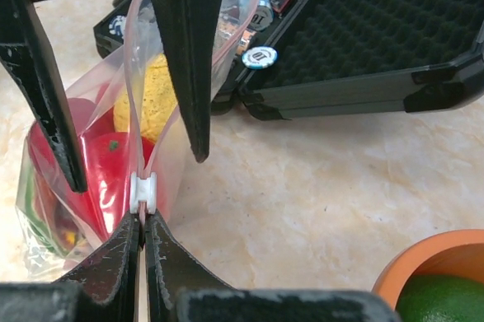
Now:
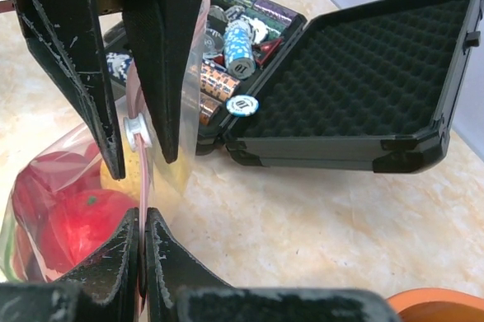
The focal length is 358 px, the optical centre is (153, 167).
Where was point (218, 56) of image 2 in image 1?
[233, 8]
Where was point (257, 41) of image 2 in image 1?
out of view
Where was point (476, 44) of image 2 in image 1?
out of view
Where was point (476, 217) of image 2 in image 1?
out of view
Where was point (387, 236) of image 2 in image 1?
[429, 188]
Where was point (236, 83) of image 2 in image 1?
[252, 34]
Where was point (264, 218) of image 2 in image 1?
[288, 176]
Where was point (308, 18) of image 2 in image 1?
out of view
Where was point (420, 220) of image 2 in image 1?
[468, 169]
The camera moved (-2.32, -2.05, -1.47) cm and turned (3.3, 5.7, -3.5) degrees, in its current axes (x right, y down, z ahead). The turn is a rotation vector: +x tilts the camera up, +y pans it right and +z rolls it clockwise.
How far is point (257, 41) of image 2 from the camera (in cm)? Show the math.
Match in image 1: out of view, so can't triangulate
Depth: about 53.6 cm
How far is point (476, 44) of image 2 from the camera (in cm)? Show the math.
Match in image 1: out of view, so can't triangulate
Depth: about 34.8 cm
